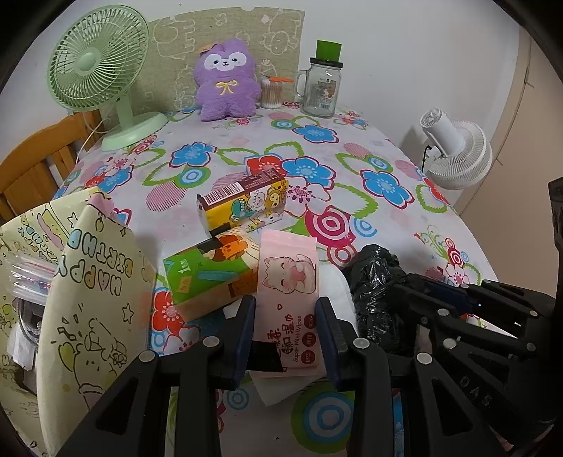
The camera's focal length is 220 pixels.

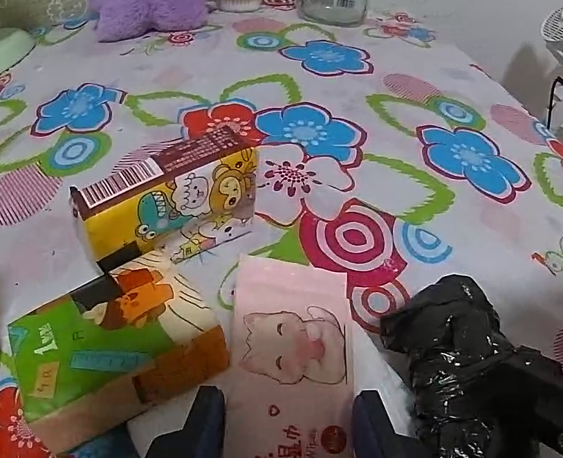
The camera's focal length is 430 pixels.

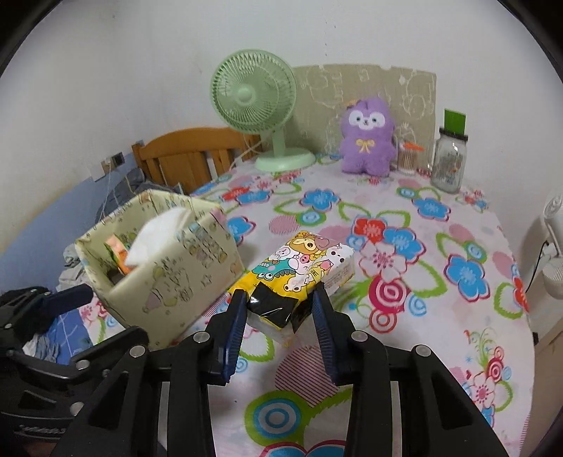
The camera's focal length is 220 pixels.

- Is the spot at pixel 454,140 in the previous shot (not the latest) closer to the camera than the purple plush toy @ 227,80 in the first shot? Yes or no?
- yes
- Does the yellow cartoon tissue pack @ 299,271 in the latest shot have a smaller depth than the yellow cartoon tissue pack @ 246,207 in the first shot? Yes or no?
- yes
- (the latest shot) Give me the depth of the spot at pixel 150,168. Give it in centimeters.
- 111.6 cm
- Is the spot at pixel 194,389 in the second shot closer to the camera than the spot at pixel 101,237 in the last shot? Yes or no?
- yes
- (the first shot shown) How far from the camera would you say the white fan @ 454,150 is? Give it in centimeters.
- 49.2 cm
